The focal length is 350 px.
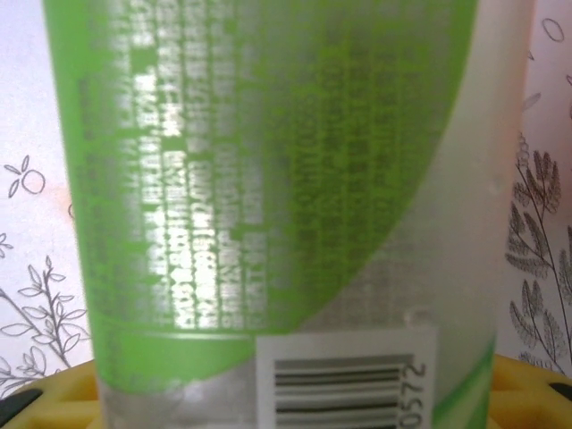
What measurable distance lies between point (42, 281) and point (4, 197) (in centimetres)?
2.3

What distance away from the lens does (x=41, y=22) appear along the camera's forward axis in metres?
0.084

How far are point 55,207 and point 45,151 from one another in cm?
1.4

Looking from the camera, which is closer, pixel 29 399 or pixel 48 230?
pixel 29 399

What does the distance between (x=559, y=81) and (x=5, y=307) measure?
168mm

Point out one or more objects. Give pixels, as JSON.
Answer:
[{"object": "green-labelled bottle", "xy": [269, 179]}]

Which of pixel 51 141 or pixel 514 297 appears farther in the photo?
pixel 514 297

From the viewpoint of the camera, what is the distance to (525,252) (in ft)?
0.357

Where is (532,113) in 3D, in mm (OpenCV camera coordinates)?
(73, -30, 104)

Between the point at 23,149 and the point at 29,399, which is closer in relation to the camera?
the point at 29,399

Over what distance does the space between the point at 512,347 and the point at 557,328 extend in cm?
1.7

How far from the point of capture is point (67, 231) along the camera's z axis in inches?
3.53

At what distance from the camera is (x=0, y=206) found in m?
0.087

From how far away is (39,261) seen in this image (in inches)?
3.53

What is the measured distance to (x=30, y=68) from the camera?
0.085 meters

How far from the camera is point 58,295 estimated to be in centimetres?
9.1

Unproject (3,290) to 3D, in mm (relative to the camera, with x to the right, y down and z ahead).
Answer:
(-74, 20, 89)

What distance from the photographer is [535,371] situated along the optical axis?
2.58 inches
